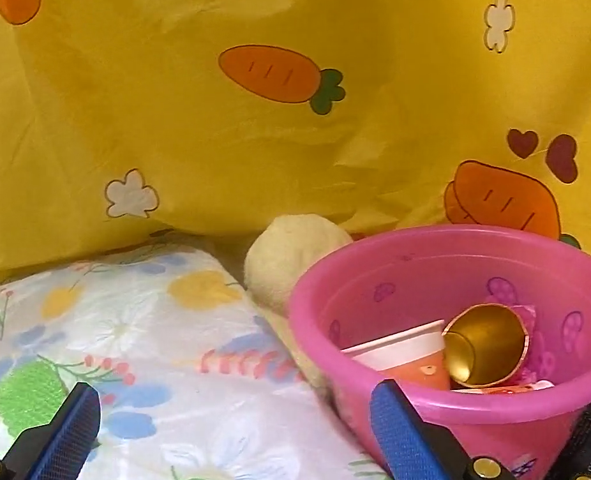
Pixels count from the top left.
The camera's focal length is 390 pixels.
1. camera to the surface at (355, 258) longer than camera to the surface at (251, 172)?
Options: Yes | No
No
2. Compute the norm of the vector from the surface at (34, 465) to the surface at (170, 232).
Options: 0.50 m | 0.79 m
0.50 m
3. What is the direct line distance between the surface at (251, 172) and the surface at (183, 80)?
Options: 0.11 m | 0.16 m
0.16 m
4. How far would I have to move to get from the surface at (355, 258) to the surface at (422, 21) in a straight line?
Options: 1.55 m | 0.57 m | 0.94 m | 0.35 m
0.35 m
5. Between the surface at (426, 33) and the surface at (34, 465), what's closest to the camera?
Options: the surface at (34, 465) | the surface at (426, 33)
the surface at (34, 465)
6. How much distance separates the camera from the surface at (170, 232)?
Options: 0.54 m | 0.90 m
0.54 m
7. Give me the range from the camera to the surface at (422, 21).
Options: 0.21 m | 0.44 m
0.44 m
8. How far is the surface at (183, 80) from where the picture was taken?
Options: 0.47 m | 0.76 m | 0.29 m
0.47 m
